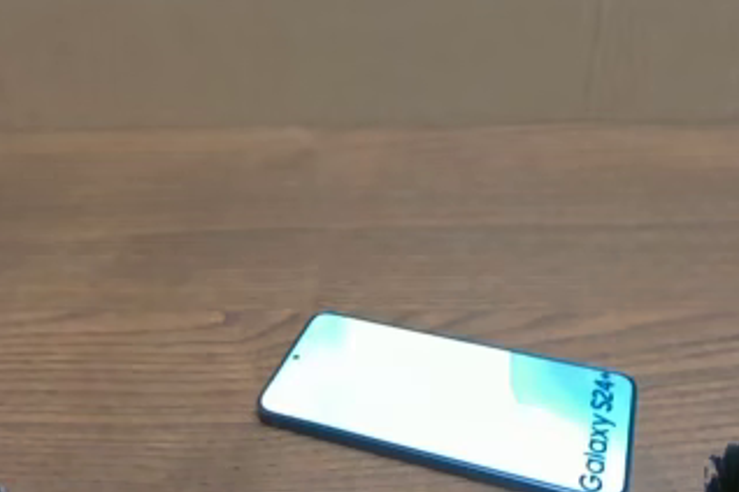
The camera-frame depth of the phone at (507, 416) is 32.2 centimeters.
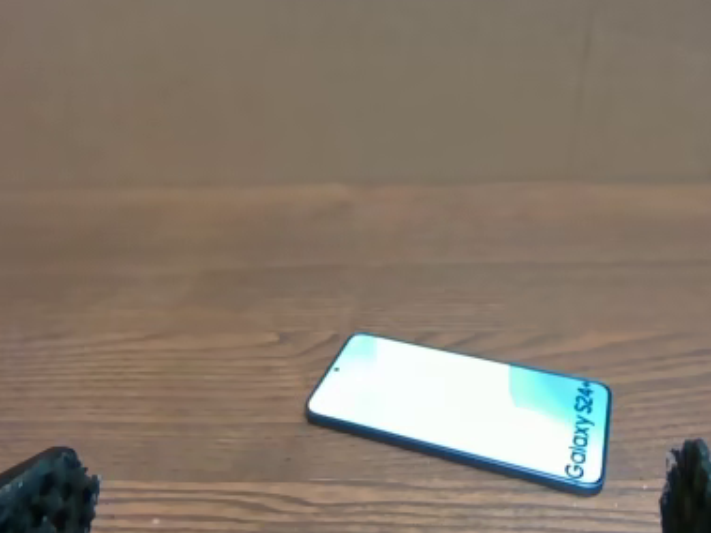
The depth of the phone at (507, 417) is 32.2 centimeters.
